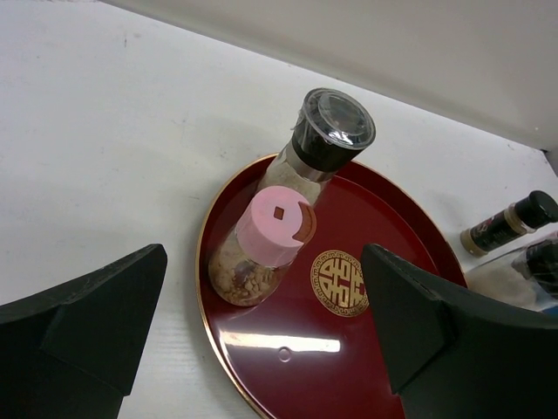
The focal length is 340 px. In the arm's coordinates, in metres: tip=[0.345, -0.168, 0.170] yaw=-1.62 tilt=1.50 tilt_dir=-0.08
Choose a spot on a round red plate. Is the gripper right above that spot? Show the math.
Round red plate: pixel (301, 360)
Where the gripper would land: (190, 340)
Error right in the image ~ 0.095 m
Error up in the image ~ -0.008 m
Image right, in the arm's axes = (cos(yaw), sin(yaw)) = (cos(-1.62), sin(-1.62)) = (-0.049, -0.999)
Image up, in the arm's axes = (-sin(yaw), cos(yaw)) = (0.999, -0.049)
Move = error right * image right + error up * image up = 0.095 * (-0.049, -0.999) + (-0.008) * (0.999, -0.049) = (-0.013, -0.095) m
Goal = tip + move = (0.345, -0.168) + (-0.013, -0.095) = (0.332, -0.263) m
Distance to move = sqrt((-0.013)**2 + (-0.095)**2) = 0.096 m
Lined up (within 0.02 m)? 0.096 >= 0.02, so no
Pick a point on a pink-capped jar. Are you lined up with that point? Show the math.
Pink-capped jar: pixel (272, 242)
Where the gripper would land: (190, 340)
Error right in the image ~ 0.023 m
Error up in the image ~ 0.034 m
Image right, in the arm's axes = (cos(yaw), sin(yaw)) = (cos(-1.62), sin(-1.62)) = (-0.049, -0.999)
Image up, in the arm's axes = (-sin(yaw), cos(yaw)) = (0.999, -0.049)
Move = error right * image right + error up * image up = 0.023 * (-0.049, -0.999) + 0.034 * (0.999, -0.049) = (0.033, -0.025) m
Goal = tip + move = (0.345, -0.168) + (0.033, -0.025) = (0.378, -0.193) m
Distance to move = sqrt(0.033**2 + (-0.025)**2) = 0.041 m
Lined up (within 0.02 m)? 0.041 >= 0.02, so no
